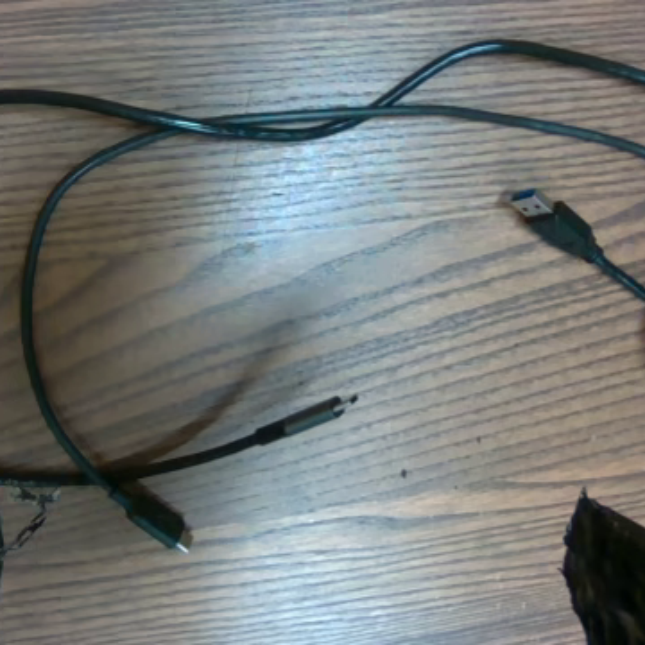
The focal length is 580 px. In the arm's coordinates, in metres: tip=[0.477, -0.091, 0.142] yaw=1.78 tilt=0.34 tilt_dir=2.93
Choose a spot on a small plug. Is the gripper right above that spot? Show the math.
Small plug: at (554, 223)
Spot straight below the gripper: (238, 354)
Gap right in the picture: about 0.129 m
Gap up in the picture: about 0.054 m
Picture right, in the arm's axes = (cos(yaw), sin(yaw)) = (cos(1.78), sin(1.78)) = (-0.208, 0.978)
Picture up, in the arm's axes = (-sin(yaw), cos(yaw)) = (-0.978, -0.208)
Move = gap right * picture right + gap up * picture up = 0.129 * (-0.208, 0.978) + 0.054 * (-0.978, -0.208) = (-0.080, 0.115) m
Target = tip + move = (0.477, -0.091) + (-0.080, 0.115) = (0.397, 0.024) m
Length of the move = sqrt((-0.080)^2 + 0.115^2) = 0.140 m
Lined up (within 0.02 m)? 0.140 >= 0.02, so no
